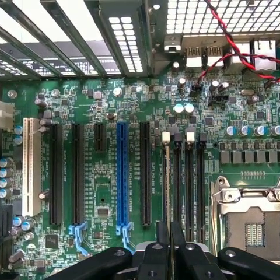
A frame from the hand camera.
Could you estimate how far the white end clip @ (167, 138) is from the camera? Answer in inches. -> 7.5 inches
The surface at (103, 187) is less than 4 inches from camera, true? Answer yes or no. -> no
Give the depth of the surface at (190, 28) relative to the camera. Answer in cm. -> 16.9 centimeters
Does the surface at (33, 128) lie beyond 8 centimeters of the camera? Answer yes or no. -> yes
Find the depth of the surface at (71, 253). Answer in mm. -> 212 millimeters
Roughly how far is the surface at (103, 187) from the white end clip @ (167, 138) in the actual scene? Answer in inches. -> 3.0 inches
